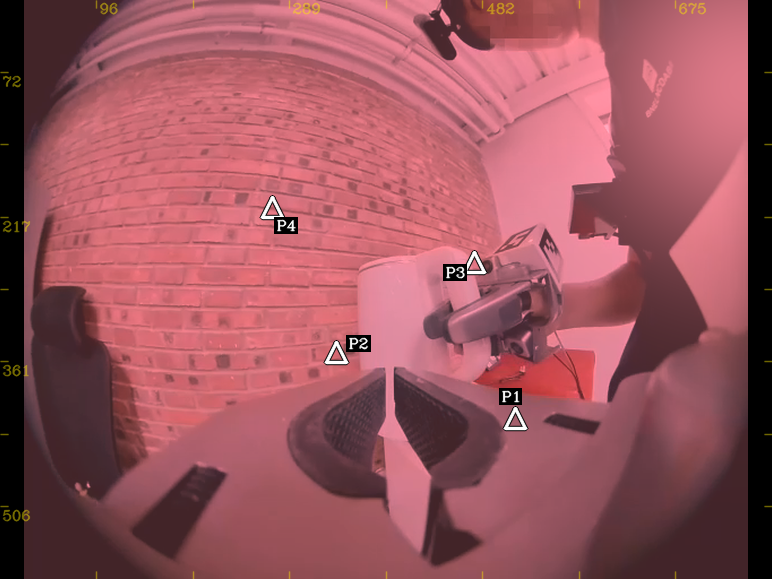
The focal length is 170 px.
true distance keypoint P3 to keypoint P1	1.075 m
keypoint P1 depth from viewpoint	0.042 m
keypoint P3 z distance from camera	0.980 m
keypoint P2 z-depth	0.512 m
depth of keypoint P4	0.432 m
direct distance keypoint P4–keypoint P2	0.493 m
